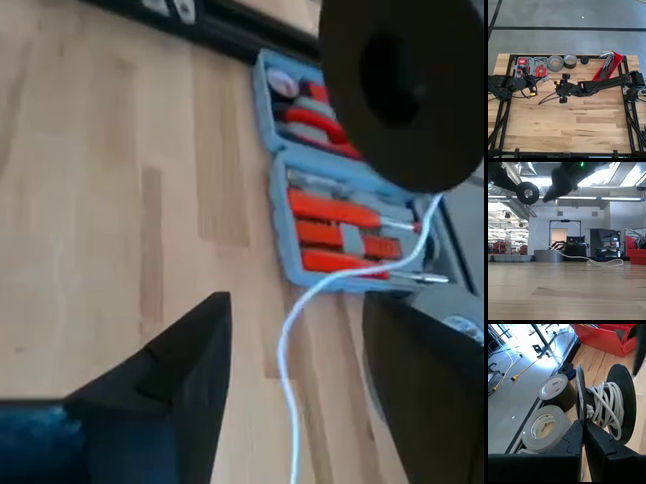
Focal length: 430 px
Q1. How far is it from the fingertips to the spool at pixel <436, 81>?
A: 1cm B: 3cm C: 14cm D: 7cm
A1. D

